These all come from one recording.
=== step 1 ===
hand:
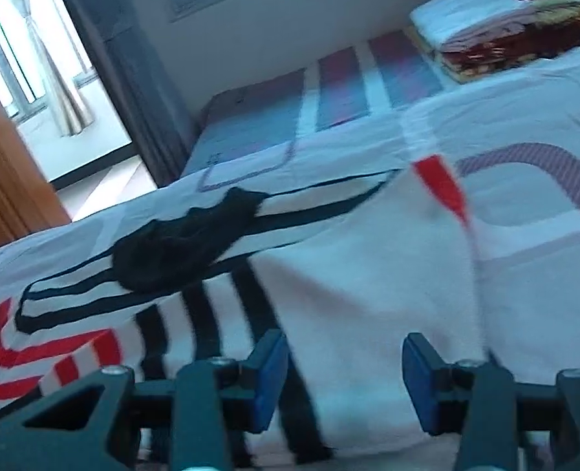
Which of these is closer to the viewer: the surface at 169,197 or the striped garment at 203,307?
The striped garment at 203,307

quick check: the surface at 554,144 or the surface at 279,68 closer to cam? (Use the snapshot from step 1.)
The surface at 554,144

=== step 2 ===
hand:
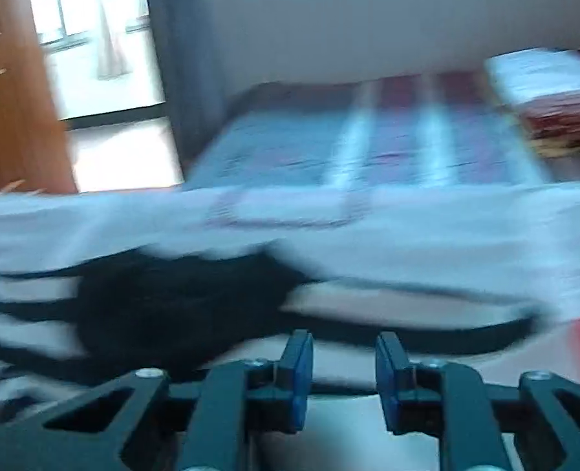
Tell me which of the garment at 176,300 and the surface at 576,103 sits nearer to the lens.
The garment at 176,300

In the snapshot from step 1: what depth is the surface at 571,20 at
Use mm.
987 mm

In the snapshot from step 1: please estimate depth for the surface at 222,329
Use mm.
296 mm

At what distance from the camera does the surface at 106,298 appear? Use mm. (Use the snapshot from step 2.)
278 mm

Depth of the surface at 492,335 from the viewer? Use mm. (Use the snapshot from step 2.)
209 mm

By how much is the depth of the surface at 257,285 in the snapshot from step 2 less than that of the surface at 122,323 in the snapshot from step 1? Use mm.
60 mm

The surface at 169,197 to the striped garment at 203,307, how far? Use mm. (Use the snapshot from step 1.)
222 mm

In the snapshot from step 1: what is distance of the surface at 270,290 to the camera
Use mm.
300 mm

